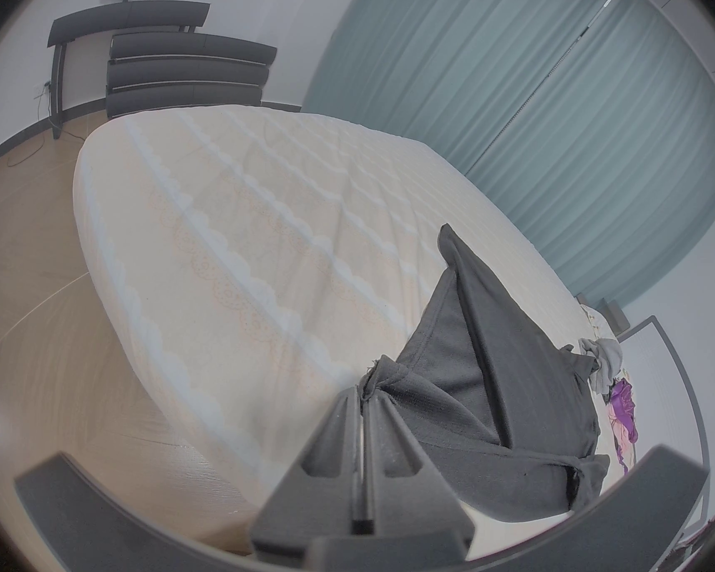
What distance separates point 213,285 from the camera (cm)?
Its depth is about 13.2 cm.
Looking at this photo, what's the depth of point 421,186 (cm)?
I'd say 47.3 cm.
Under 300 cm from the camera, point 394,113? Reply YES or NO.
YES
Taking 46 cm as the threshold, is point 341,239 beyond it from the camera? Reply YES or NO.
NO
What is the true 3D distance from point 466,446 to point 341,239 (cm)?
Looks like 21.9 cm.
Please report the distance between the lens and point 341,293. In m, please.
Point 341,293 sits about 0.179 m away.
